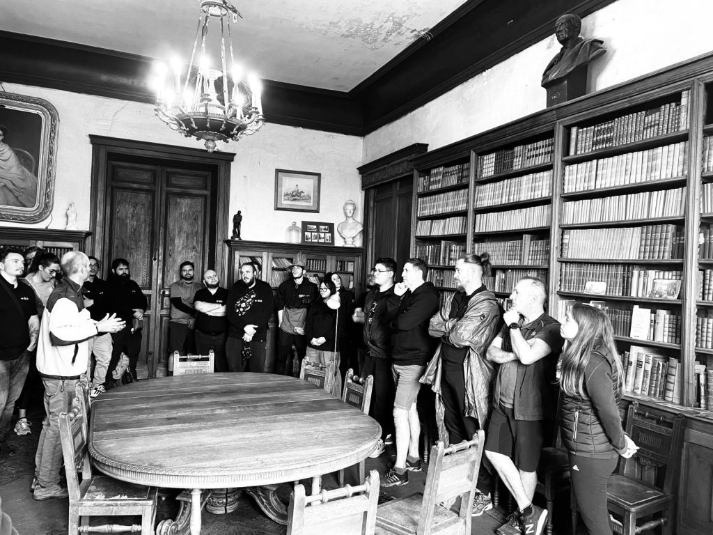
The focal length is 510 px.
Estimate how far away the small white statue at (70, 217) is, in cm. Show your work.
Edges: (71, 202), (71, 230)
Physical size ≈ 31.9 cm
Apparent size = 230 - 202 = 28 px
Distance = focal length × physical size / apparent size = 510 × 31.9 / 28 = 581.0 cm
